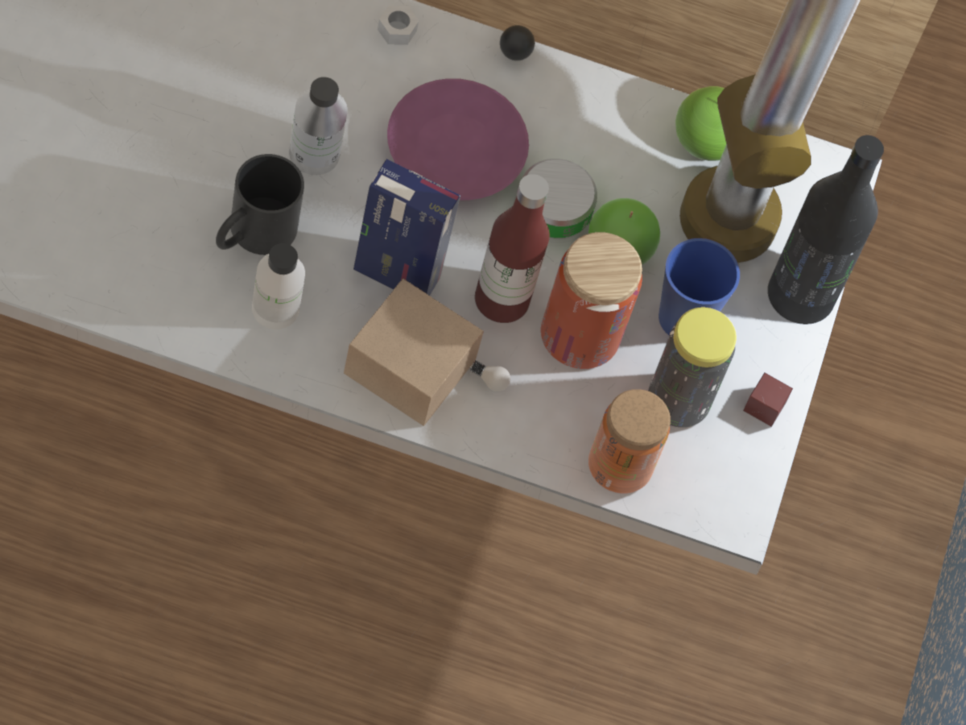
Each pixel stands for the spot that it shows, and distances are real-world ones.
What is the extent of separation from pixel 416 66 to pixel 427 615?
74.8cm

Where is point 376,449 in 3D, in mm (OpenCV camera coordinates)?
(-136, 110, 3829)

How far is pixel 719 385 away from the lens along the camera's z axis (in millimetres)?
3114

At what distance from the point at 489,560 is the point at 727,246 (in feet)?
2.27

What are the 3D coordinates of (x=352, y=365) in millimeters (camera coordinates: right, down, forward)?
(-136, 3, 3128)

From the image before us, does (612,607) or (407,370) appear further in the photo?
(612,607)

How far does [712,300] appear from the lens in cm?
322.3

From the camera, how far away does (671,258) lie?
316.3 cm

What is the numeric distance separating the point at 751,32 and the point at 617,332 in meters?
0.66

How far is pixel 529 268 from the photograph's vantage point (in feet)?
10.20

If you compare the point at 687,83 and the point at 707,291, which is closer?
the point at 707,291

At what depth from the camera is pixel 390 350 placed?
3.10 metres

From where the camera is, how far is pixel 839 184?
306.4 centimetres

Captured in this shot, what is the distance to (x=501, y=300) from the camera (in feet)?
10.39

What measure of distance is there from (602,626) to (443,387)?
0.74 meters

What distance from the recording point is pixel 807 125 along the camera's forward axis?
148.72 inches

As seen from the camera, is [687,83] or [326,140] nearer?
[326,140]

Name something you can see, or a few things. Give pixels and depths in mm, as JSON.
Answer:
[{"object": "plate", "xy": [459, 137], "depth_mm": 3306}, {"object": "bottle", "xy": [318, 127], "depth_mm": 3183}]
